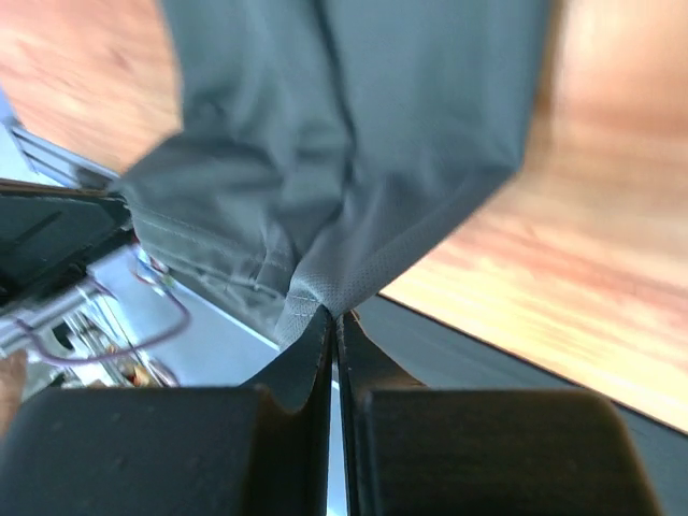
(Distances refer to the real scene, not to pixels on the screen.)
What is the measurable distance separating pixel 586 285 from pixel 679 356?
0.041 metres

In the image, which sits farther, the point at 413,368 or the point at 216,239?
the point at 413,368

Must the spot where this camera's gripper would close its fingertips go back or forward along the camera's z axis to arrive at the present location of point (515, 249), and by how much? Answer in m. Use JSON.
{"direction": "forward", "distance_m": 0.029}

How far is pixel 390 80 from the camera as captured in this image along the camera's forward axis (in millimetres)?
171

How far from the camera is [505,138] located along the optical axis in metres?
0.152

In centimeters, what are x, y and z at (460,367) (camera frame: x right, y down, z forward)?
(7.0, 6.4, 24.0)

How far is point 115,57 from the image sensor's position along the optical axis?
0.305m

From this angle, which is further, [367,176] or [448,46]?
[367,176]

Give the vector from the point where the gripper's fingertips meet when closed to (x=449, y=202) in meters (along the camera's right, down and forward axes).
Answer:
(0.045, -0.042, 0.017)

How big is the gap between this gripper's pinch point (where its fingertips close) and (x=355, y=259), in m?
0.023

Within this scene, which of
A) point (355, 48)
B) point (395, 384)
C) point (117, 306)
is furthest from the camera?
point (117, 306)

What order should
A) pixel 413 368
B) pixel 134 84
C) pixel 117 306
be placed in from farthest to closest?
pixel 117 306 → pixel 134 84 → pixel 413 368

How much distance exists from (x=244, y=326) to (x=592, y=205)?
1.088ft

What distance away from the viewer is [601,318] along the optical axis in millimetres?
169

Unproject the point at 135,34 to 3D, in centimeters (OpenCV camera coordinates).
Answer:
(-13.5, -14.7, 27.3)

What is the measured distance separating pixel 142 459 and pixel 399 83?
16.8 cm

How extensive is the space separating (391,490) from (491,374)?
218mm

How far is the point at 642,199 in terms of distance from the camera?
0.448 ft

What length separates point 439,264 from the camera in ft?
0.693

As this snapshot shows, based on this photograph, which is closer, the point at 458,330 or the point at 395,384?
the point at 395,384

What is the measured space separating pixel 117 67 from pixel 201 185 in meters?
0.155

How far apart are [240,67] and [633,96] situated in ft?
0.594

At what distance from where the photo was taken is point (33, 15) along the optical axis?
13.92 inches

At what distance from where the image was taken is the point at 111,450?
0.031m

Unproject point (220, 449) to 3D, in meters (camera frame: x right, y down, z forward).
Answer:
(-0.009, 0.015, 0.031)

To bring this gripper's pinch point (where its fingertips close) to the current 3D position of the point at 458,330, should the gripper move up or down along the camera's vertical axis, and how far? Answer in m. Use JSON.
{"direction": "down", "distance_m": 0.021}

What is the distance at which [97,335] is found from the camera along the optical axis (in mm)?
1147
